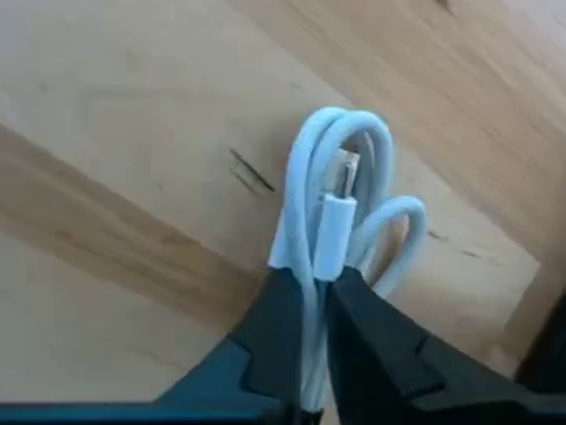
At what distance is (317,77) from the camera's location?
0.383ft

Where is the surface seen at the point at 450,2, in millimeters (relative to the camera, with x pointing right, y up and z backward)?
(41, 52, -126)

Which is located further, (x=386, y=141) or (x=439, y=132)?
(x=439, y=132)

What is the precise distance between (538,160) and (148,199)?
0.351 feet

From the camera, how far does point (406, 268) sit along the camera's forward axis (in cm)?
12.8

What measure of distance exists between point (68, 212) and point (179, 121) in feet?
0.10

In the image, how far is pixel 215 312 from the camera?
0.12m

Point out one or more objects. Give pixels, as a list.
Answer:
- small white USB cable [326,181]

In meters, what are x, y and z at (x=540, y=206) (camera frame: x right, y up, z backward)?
(0.073, 0.002, -0.146)

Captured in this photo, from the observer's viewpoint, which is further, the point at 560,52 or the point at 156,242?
the point at 560,52

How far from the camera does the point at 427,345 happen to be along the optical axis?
0.236 feet

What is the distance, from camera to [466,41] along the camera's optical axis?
0.425 feet

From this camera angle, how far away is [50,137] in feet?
0.32

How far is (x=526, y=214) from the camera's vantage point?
0.14 m

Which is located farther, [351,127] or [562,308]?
[562,308]

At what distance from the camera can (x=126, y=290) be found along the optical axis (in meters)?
0.11

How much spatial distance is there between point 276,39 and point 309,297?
0.183 ft

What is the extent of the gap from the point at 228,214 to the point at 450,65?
0.223ft
